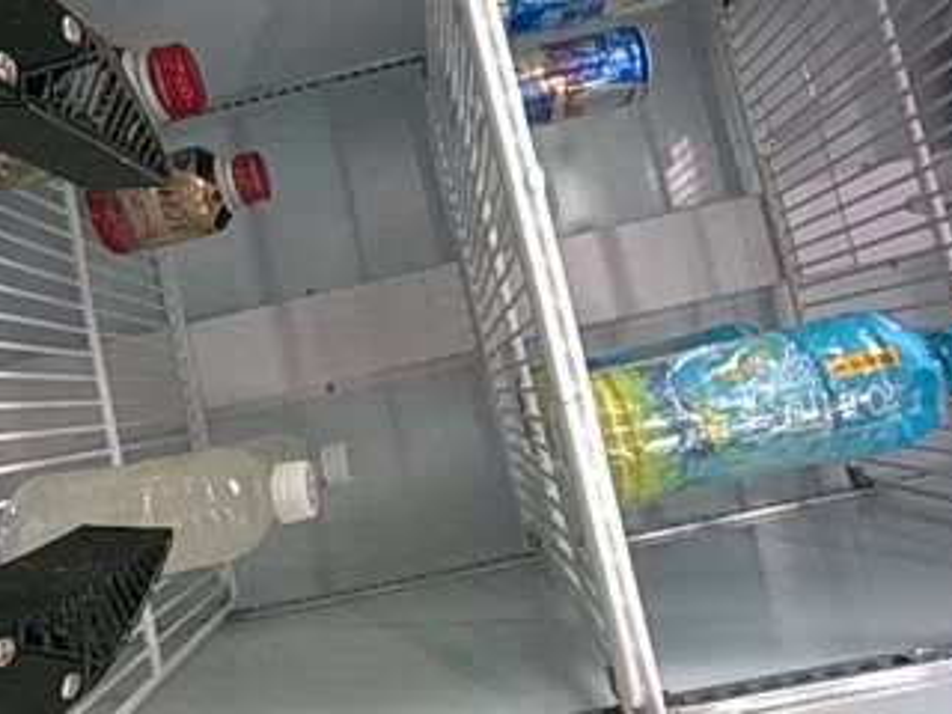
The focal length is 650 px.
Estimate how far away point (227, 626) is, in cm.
55.6
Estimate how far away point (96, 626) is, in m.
0.142
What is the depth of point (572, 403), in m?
0.254
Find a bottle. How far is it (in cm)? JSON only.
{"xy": [147, 218], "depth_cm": 46.1}
